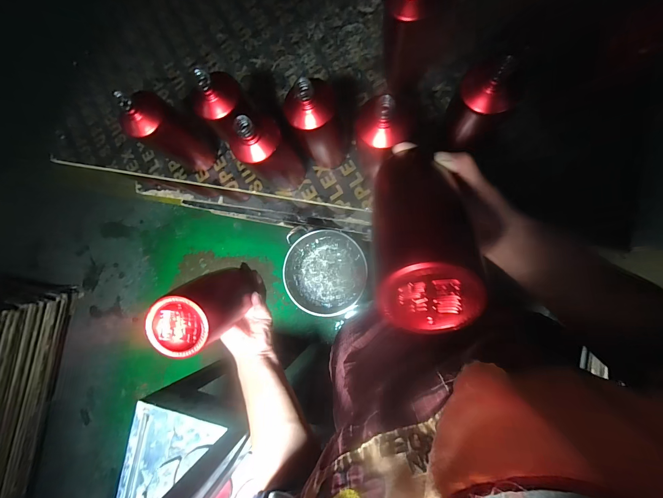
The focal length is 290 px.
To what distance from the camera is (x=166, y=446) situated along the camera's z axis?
69.0cm

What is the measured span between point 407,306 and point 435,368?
11.7cm

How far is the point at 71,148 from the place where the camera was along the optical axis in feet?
2.268

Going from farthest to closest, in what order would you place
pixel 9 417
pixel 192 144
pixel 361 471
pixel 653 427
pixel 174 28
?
pixel 9 417 → pixel 174 28 → pixel 192 144 → pixel 361 471 → pixel 653 427

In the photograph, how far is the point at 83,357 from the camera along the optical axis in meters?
1.505

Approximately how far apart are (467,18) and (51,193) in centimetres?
184.0

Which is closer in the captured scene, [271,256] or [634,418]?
[634,418]

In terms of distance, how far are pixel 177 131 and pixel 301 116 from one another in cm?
29.2

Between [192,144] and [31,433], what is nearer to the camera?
[192,144]

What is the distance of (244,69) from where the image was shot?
0.638 meters

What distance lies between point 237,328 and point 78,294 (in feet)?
5.171

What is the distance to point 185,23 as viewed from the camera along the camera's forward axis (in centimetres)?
66.6

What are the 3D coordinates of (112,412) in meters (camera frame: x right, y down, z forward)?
(-1.076, 0.800, 1.441)

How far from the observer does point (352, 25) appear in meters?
0.607

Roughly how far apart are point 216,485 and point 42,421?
1.645 m

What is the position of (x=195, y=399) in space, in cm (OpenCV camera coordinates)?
(-34.0, 37.8, 73.6)

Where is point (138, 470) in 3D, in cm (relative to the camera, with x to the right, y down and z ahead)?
(-44.8, 51.5, 68.2)

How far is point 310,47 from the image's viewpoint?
618 millimetres

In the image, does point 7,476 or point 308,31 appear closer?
point 308,31

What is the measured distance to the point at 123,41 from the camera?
72.8 cm

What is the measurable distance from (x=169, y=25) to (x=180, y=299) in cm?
68.7

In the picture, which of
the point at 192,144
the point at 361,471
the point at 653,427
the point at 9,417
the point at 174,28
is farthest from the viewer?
the point at 9,417

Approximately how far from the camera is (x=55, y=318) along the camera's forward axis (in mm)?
1428
